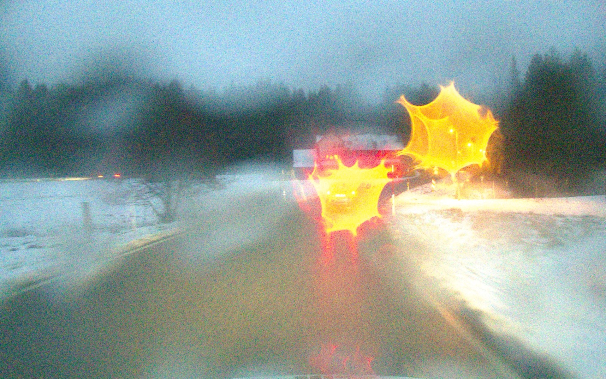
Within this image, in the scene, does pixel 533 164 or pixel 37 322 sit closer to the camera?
pixel 37 322

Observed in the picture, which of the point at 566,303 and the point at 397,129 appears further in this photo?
the point at 397,129

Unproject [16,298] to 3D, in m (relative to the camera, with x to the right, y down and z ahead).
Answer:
(-3.97, 1.46, 6.96)

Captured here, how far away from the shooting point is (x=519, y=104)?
79.6m

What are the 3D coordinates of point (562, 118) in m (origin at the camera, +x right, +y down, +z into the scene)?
(36.13, -9.17, 72.21)

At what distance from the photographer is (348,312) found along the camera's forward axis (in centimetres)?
648

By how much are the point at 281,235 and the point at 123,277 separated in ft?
24.1

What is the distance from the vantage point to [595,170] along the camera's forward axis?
7131 centimetres

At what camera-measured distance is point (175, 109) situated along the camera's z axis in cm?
3481

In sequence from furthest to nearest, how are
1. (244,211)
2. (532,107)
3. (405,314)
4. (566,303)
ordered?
(532,107) > (244,211) > (566,303) > (405,314)

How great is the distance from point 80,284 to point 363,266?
200 inches

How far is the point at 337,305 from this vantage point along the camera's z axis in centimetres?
680

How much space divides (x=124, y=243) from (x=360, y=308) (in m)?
8.50

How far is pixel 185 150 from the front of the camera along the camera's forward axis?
37262 mm

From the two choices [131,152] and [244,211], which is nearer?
[244,211]

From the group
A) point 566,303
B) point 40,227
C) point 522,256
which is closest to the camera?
point 566,303

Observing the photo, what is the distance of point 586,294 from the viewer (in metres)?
7.35

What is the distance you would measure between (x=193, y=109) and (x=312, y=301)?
30878 mm

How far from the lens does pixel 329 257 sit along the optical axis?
10899mm

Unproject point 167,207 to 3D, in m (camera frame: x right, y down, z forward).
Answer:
(-10.14, 1.45, 36.89)

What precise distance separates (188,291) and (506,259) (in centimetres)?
676

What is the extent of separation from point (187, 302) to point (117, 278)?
225 cm

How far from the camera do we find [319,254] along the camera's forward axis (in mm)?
11476
